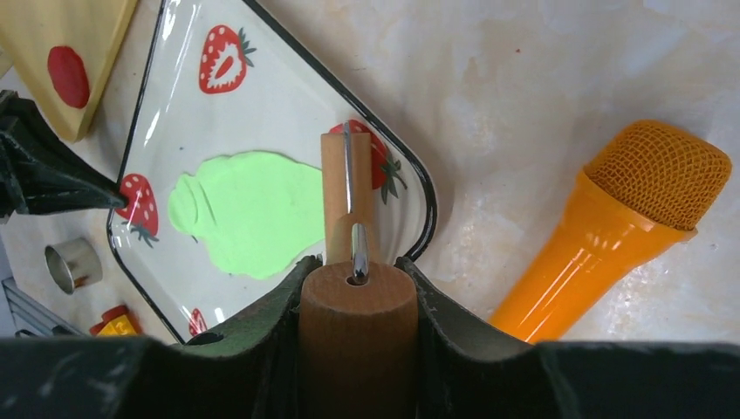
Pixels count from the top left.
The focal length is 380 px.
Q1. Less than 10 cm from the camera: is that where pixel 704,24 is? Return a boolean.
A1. false

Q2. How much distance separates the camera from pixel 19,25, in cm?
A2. ~42.5 cm

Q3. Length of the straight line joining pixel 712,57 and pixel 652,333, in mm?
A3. ~135 mm

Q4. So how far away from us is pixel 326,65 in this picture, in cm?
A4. ~24.8 cm

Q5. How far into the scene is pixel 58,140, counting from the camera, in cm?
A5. ~35.9 cm

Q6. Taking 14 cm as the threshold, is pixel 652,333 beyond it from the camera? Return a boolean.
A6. true

